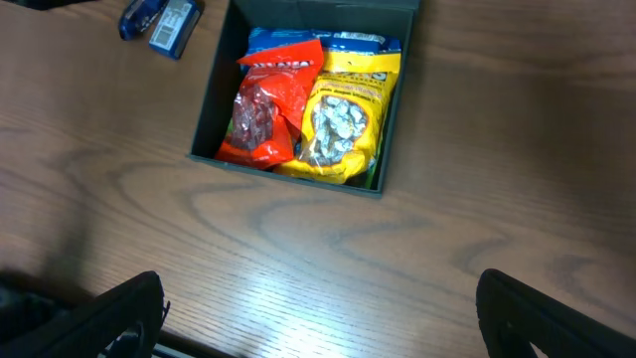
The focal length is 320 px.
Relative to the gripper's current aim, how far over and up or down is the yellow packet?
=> right by 3.3 cm, up by 1.0 cm
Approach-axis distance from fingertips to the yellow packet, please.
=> 25.3 cm
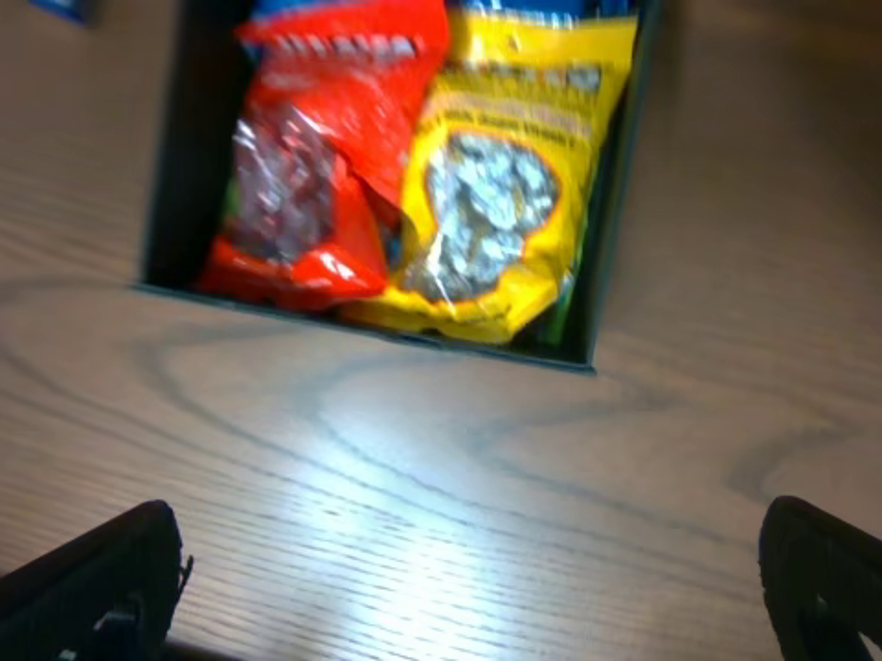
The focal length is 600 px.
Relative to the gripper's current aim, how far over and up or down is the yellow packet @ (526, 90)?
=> right by 2.7 cm, up by 5.8 cm
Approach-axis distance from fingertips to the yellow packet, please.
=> 20.2 cm
